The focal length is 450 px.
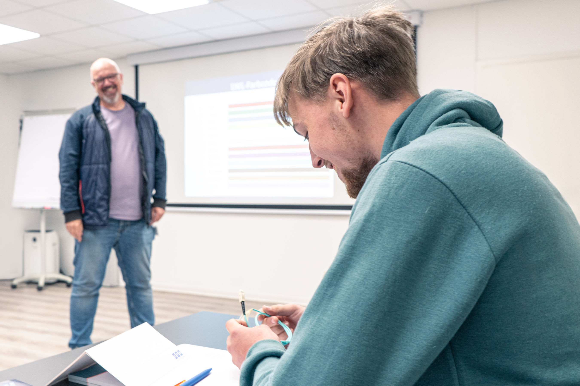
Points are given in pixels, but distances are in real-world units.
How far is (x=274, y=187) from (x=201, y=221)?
905 millimetres

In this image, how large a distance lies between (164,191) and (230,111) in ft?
5.62

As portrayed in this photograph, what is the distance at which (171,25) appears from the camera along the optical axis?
388 centimetres

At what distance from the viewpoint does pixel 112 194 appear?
8.45 feet

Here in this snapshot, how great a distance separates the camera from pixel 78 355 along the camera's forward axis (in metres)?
0.94

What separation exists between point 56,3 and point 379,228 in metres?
3.74

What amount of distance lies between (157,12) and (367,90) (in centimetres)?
335

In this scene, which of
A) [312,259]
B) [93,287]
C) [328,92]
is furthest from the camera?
[312,259]

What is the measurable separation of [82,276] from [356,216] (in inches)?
90.9

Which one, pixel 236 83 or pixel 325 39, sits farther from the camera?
pixel 236 83

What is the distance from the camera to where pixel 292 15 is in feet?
12.0

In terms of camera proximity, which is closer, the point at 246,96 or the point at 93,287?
the point at 93,287

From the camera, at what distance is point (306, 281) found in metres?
4.06

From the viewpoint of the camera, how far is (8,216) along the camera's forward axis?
17.6 ft

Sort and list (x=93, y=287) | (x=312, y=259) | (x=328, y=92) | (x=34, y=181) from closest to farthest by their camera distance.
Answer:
(x=328, y=92) → (x=93, y=287) → (x=312, y=259) → (x=34, y=181)

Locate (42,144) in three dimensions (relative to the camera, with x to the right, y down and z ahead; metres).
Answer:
(-2.79, -0.55, 5.08)

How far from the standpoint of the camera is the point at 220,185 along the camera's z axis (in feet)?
14.5

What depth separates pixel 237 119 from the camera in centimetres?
430

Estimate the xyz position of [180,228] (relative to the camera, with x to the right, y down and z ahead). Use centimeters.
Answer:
(-113, 37, 464)

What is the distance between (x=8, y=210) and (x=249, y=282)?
3230 mm

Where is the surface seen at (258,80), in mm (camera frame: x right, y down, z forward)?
(-291, -1048, 4184)

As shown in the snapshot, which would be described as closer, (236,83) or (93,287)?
(93,287)

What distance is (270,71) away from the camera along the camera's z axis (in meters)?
4.14
